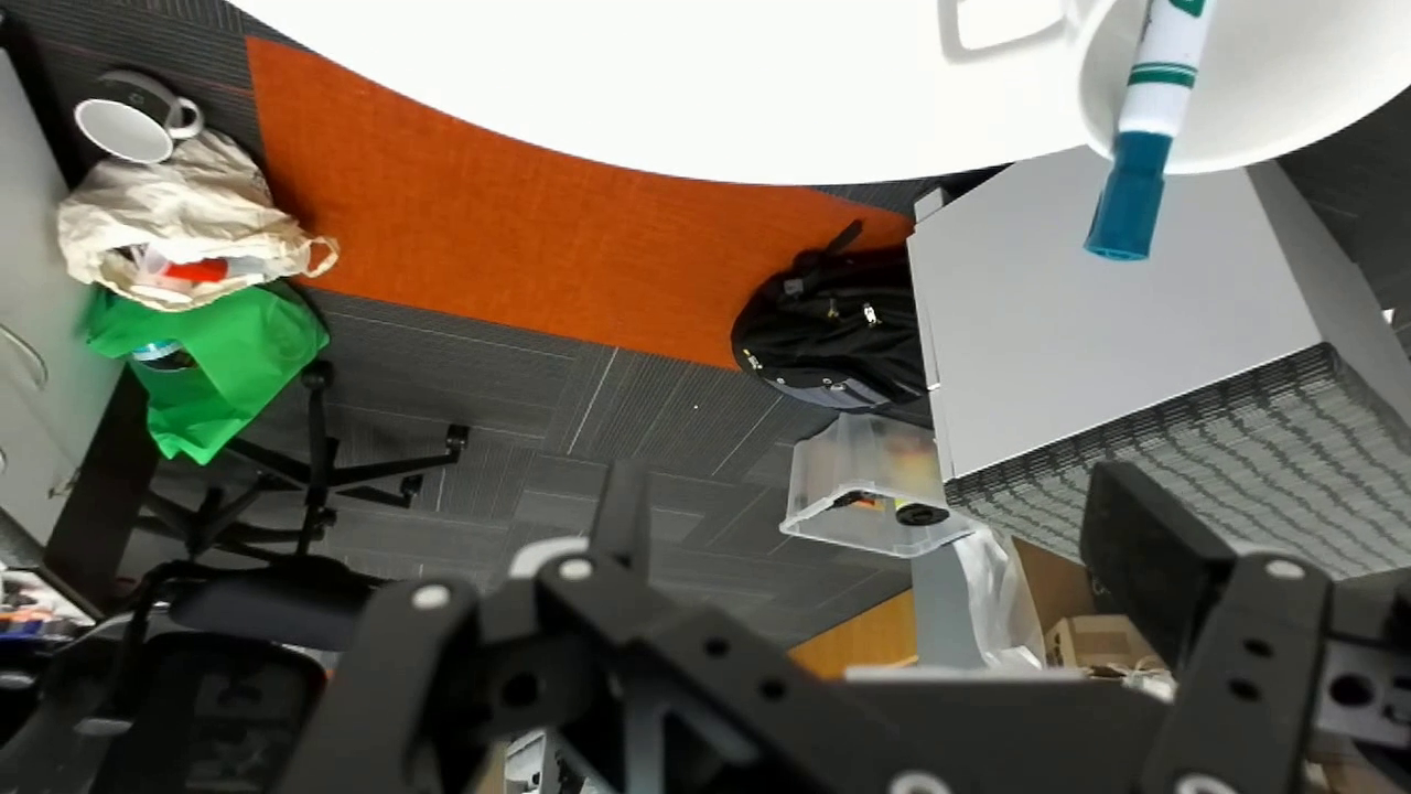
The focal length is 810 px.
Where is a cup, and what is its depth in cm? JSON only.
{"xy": [135, 117], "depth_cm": 120.6}
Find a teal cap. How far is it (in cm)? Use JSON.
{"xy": [1129, 205], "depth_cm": 22.8}
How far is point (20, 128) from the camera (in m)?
1.195
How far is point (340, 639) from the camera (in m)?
1.973
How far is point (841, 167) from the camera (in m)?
0.367
